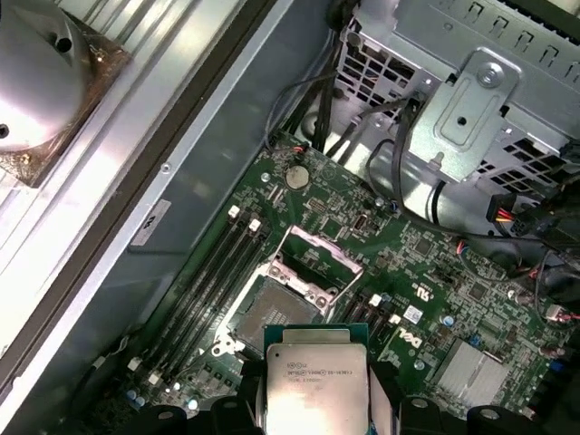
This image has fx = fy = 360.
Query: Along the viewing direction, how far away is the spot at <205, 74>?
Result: 16.6cm
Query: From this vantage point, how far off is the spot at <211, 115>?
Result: 16.5cm
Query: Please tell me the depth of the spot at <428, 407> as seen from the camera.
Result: 10.4cm
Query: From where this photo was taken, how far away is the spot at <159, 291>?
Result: 30.4cm
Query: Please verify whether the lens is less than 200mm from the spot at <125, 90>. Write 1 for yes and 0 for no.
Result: 0
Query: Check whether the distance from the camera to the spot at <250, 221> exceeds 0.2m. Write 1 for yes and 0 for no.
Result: 1
